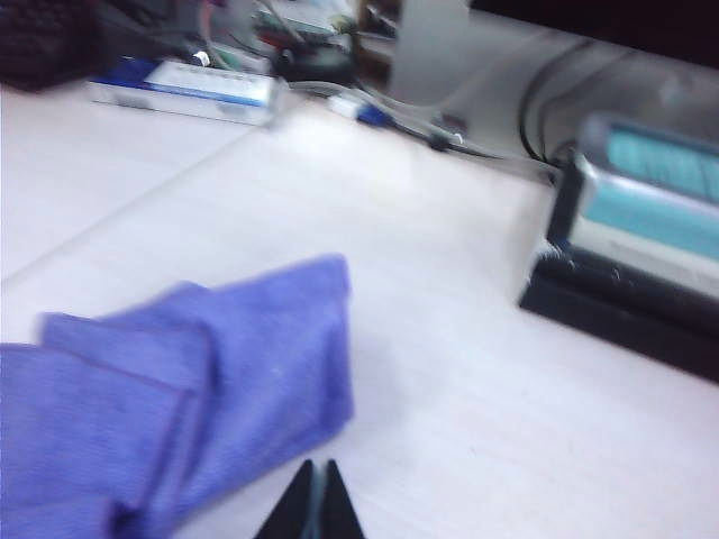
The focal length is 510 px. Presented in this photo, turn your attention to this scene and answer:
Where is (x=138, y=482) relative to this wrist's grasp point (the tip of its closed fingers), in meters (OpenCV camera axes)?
(-0.095, 0.061, 0.139)

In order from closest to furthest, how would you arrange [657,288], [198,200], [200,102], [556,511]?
[556,511] → [657,288] → [198,200] → [200,102]

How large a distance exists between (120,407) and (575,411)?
272 mm

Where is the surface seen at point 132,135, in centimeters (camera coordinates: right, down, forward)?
(-23.9, -13.5, 52.4)

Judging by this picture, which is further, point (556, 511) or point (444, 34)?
point (444, 34)

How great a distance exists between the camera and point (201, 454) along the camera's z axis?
9.86 inches

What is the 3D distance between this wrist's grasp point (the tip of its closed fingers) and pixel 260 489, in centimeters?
18.8

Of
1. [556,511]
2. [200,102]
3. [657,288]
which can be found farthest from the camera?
[200,102]

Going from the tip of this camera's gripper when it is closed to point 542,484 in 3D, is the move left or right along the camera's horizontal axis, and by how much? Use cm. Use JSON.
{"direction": "right", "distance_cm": 10.8}

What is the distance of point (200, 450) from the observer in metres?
0.253

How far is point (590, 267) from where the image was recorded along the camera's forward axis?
38.0 cm

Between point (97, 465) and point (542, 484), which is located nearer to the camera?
point (97, 465)

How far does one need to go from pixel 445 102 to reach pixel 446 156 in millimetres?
75

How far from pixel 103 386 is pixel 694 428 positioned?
0.362 m

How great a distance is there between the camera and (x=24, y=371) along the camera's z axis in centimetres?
26.4

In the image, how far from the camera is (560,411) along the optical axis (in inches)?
13.02

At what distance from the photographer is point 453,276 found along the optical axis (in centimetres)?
42.5

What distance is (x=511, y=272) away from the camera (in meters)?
0.441

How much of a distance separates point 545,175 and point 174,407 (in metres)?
0.472

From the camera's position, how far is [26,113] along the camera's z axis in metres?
0.526

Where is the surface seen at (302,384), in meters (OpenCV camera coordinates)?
(-0.032, 0.060, 0.261)

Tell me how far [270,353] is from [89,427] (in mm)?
95

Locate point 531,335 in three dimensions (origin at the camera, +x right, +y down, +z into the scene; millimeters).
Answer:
(124, 51, 384)

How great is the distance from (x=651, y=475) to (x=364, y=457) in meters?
0.172

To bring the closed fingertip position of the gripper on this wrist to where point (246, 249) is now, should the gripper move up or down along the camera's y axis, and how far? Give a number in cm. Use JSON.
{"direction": "up", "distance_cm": 5.2}

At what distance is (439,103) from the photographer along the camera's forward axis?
62.5 centimetres

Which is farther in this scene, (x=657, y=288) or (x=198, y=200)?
(x=198, y=200)
